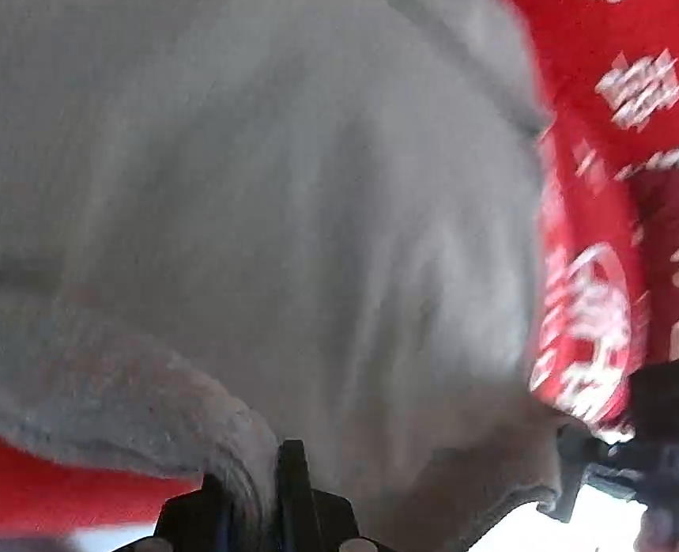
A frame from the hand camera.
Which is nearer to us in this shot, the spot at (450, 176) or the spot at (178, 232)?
The spot at (178, 232)
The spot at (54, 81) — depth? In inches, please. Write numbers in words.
Five inches
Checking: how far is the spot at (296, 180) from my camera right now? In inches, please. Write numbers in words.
Eight inches
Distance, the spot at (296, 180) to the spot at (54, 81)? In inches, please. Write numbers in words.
Four inches
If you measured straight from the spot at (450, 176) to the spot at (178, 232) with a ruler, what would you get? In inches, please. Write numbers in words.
Seven inches
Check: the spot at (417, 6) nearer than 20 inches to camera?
Yes
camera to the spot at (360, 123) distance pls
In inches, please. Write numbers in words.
Nine inches
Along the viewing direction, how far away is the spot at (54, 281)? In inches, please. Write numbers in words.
Five inches
